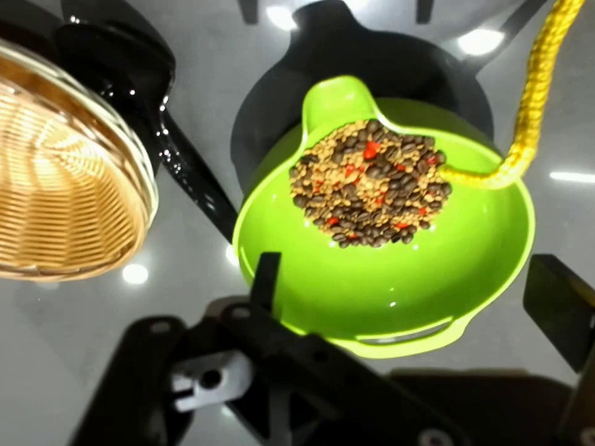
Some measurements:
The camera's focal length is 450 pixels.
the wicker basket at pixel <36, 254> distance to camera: 0.337 metres
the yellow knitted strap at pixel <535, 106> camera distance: 0.246 metres
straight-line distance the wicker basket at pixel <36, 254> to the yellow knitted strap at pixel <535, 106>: 0.343 metres
